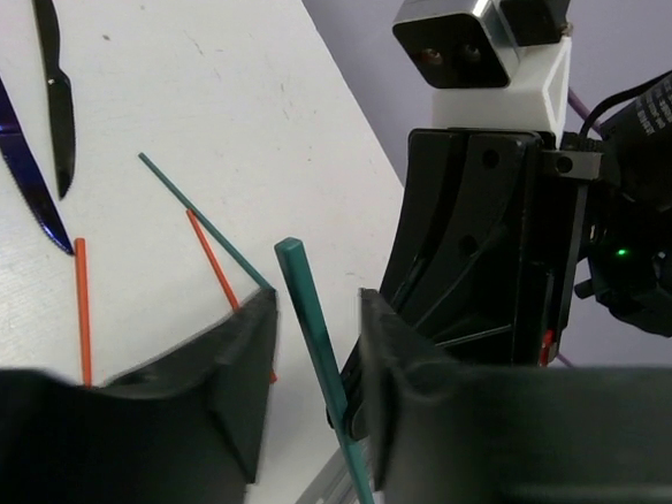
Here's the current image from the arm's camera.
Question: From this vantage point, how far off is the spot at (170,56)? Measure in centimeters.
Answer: 49.2 centimeters

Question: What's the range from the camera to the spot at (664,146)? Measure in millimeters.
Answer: 197 millimeters

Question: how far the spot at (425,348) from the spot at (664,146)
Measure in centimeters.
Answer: 17.8 centimeters

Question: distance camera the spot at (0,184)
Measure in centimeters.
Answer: 33.2 centimeters

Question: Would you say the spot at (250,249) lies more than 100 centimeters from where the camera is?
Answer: No

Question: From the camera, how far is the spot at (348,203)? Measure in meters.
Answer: 0.633 meters

